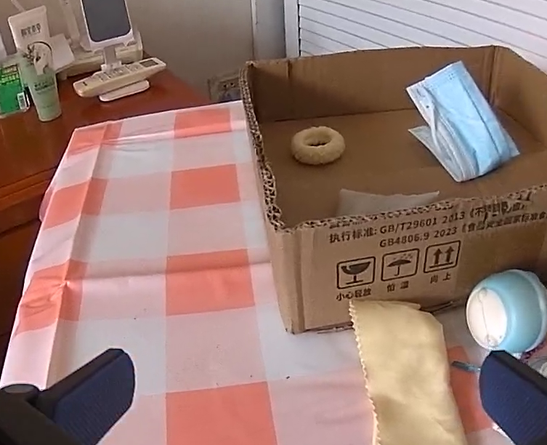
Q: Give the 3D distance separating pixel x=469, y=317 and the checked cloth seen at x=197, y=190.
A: Approx. 24.0 centimeters.
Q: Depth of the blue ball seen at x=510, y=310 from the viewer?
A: Approx. 25.3 centimeters.
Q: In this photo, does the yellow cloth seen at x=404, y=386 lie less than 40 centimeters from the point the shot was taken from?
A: Yep.
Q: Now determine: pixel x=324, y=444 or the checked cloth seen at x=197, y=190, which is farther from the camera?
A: The checked cloth seen at x=197, y=190.
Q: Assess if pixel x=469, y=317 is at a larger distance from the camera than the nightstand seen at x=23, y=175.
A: Nope.
